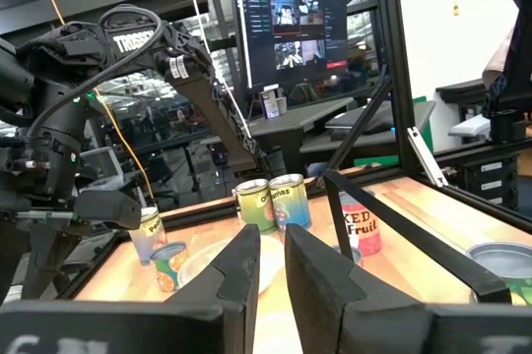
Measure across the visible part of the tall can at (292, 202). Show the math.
Physical span ≈ 6.3 cm
Opposite edges: (274, 206), (307, 199)
Span in pixels = √((307 − 274)² + (206 − 199)²) = 34 px
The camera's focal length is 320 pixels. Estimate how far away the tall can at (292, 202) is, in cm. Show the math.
Distance from the camera = focal length × physical span / span in pixels = 320 × 6.3 / 34 = 59.3 cm
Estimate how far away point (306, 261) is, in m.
0.08
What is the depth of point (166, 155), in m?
3.68
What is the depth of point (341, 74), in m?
1.29
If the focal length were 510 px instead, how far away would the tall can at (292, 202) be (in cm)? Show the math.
Distance from the camera = focal length × physical span / span in pixels = 510 × 6.3 / 34 = 94.5 cm
